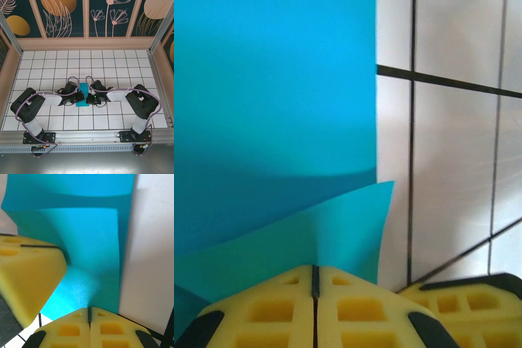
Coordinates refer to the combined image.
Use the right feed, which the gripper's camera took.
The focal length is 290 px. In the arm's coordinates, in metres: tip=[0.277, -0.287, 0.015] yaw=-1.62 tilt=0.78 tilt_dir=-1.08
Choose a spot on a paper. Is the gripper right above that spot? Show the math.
Paper: at (226, 109)
Where the gripper would land: (304, 273)
Offset right in the picture ≈ -0.027 m
Offset up in the picture ≈ 0.054 m
Picture right, in the arm's axes = (cos(yaw), sin(yaw)) = (cos(-1.62), sin(-1.62)) = (-0.049, -0.999)
Picture up, in the arm's axes = (-sin(yaw), cos(yaw)) = (0.999, -0.049)
Move = offset right * picture right + offset up * picture up = -0.027 * (-0.049, -0.999) + 0.054 * (0.999, -0.049) = (0.055, 0.024) m
Goal = tip + move = (0.277, -0.287) + (0.055, 0.024) = (0.332, -0.263) m
Length of the move = sqrt(0.055^2 + 0.024^2) = 0.060 m
Lined up (within 0.02 m)? 0.060 >= 0.02, so no
